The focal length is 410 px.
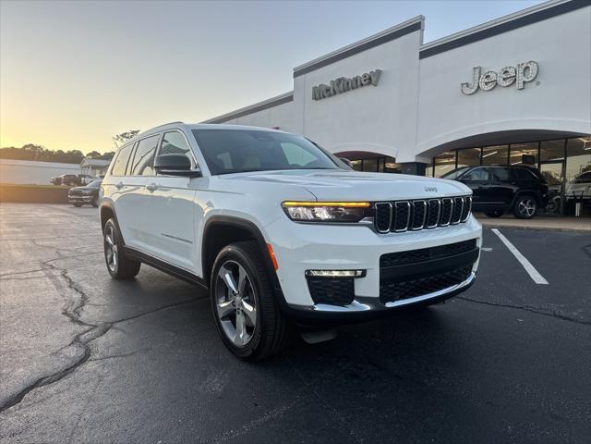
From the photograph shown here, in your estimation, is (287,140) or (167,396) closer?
(167,396)

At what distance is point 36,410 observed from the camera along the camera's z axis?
8.35 feet

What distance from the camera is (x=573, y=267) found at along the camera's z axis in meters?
6.25

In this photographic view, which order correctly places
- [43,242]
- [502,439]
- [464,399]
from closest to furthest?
[502,439] < [464,399] < [43,242]

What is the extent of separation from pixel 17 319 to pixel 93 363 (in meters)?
1.66

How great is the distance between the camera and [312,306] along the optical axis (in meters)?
2.58

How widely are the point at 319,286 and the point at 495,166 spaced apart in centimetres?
1288

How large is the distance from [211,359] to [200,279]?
733 millimetres

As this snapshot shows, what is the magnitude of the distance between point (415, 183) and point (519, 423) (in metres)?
1.60

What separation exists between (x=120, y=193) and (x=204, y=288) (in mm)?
2441

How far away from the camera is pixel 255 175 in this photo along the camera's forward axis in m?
3.36

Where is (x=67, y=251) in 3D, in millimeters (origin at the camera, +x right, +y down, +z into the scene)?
(-4680, 598, 8508)

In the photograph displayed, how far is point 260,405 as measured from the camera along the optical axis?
2.56 m

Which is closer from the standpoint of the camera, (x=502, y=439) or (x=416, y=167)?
(x=502, y=439)

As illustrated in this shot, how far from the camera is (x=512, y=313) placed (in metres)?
4.18

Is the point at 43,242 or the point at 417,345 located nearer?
the point at 417,345

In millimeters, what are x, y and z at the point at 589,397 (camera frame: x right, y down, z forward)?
(1841, 1095, 2590)

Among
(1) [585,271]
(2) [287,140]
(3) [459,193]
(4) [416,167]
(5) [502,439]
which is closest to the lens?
(5) [502,439]

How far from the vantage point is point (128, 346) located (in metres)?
3.49

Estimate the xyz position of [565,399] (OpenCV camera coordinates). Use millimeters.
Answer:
(1680, 1100, 2574)

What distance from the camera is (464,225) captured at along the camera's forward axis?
11.2 ft

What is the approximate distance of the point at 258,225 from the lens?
2.82 m

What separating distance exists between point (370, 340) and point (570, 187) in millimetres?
16236
